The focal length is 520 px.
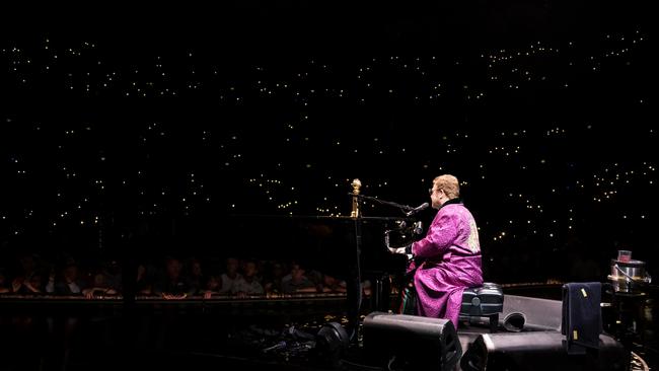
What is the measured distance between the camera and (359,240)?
4266mm

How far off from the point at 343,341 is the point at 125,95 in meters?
4.97

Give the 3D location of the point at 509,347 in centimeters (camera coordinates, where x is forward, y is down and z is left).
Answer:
(310, 96, -106)

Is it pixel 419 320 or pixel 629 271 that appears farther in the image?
pixel 629 271

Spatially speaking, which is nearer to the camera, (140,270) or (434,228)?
(434,228)

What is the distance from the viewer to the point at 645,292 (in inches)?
162

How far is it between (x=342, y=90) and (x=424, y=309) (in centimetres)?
474

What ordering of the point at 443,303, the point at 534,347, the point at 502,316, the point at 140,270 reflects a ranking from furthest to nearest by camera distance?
the point at 140,270 → the point at 502,316 → the point at 443,303 → the point at 534,347

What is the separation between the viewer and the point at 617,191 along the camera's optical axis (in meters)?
8.62

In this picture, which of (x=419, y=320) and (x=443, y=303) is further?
(x=443, y=303)

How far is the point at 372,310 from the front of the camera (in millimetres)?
4309

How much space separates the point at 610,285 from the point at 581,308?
0.91 metres

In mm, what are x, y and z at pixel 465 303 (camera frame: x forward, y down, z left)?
(3951, 890, -1027)

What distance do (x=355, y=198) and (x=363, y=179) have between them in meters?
3.67

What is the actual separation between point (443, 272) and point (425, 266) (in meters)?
0.22

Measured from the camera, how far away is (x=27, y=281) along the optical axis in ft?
19.9

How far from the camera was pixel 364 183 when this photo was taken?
8.00m

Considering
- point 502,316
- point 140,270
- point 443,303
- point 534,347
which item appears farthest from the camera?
point 140,270

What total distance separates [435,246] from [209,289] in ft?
11.7

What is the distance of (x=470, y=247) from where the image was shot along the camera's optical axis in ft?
13.3

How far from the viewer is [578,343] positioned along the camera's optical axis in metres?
3.35

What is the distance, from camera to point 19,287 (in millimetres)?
6078

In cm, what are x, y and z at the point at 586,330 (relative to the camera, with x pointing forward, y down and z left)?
(338, 94, -165)
